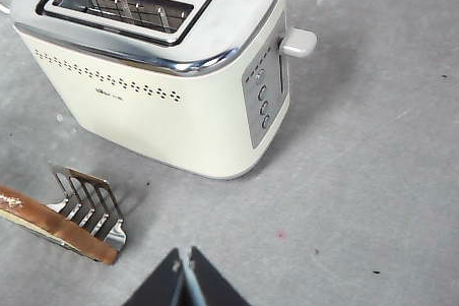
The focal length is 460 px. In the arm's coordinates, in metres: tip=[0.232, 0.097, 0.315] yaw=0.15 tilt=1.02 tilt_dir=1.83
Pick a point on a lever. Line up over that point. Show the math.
Lever: at (299, 43)
Where the gripper would land: below the picture
Gap right in the picture ≈ 0.073 m
Gap up in the picture ≈ 0.275 m
Picture right, in the arm's axes = (cos(yaw), sin(yaw)) = (cos(0.15), sin(0.15)) = (0.989, 0.149)
Picture up, in the arm's axes = (-sin(yaw), cos(yaw)) = (-0.149, 0.989)
Move = gap right × picture right + gap up × picture up = 0.073 × (0.989, 0.149) + 0.275 × (-0.149, 0.989) = (0.031, 0.283) m
Goal = tip + move = (0.232, 0.097) + (0.031, 0.283) = (0.263, 0.380) m
Length of the move = √(0.031² + 0.283²) = 0.285 m
Lined up before moving (within 0.02 m)? 0.285 ≥ 0.02, so no
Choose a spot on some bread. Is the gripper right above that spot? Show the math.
Bread: at (36, 215)
Where the gripper would land: below the picture
Gap right in the picture ≈ -0.149 m
Gap up in the picture ≈ 0.139 m
Picture right, in the arm's axes = (cos(yaw), sin(yaw)) = (cos(0.15), sin(0.15)) = (0.989, 0.149)
Picture up, in the arm's axes = (-sin(yaw), cos(yaw)) = (-0.149, 0.989)
Move = gap right × picture right + gap up × picture up = -0.149 × (0.989, 0.149) + 0.139 × (-0.149, 0.989) = (-0.168, 0.115) m
Goal = tip + move = (0.232, 0.097) + (-0.168, 0.115) = (0.064, 0.212) m
Length of the move = √((-0.168)² + 0.115²) = 0.204 m
Lined up (within 0.02 m)? 0.204 ≥ 0.02, so no
